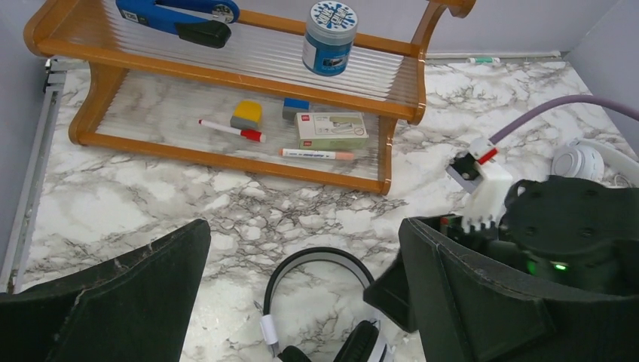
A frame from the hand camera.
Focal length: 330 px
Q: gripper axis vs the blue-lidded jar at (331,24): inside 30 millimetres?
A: No.
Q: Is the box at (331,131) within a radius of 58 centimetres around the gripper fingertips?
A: Yes.
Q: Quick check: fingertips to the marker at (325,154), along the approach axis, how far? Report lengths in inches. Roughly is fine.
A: 12 inches.
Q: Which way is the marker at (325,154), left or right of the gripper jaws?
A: Right.
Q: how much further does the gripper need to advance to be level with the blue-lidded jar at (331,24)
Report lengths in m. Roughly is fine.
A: 0.32 metres.
